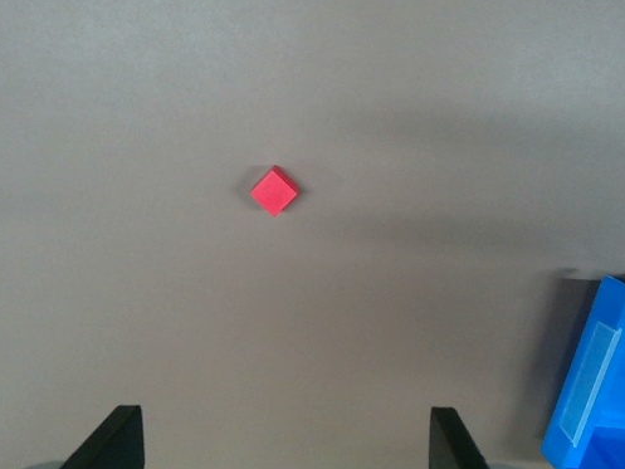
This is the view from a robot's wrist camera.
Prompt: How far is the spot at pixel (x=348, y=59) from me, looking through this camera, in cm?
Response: 49.2 cm from the camera.

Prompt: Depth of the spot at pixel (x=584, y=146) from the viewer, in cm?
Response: I'd estimate 51.4 cm.

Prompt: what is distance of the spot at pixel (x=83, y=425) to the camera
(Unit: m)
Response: 0.630 m, roughly.

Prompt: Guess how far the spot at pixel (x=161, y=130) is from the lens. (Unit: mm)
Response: It's roughly 515 mm from the lens.

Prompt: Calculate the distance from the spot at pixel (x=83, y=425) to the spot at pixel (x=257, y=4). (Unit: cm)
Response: I'd say 55.5 cm.

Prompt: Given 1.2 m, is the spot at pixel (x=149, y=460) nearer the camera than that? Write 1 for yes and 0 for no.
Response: 1

